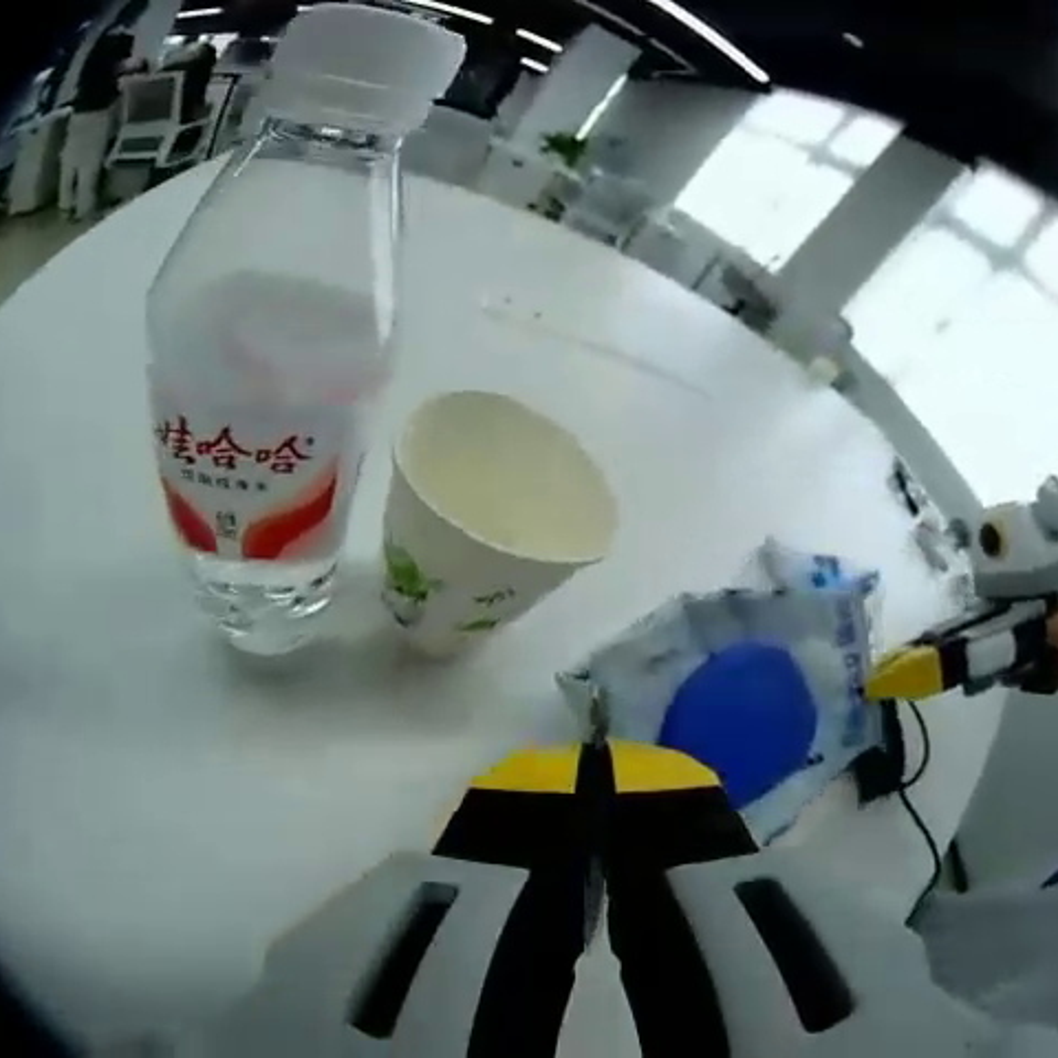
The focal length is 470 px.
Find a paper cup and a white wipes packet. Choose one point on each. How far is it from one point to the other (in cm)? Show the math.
Paper cup: pixel (488, 519), depth ≈ 17.8 cm
White wipes packet: pixel (757, 684), depth ≈ 17.9 cm
Difference across the image ≈ 12.8 cm
Depth difference = 17.9 − 17.8 = 0.1 cm
Distance = √(difference across the image² + depth difference²) = √(12.8² + 0.1²) = 12.8 cm
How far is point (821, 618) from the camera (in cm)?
21.8
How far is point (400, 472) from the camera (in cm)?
11.3
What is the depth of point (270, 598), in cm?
10.5
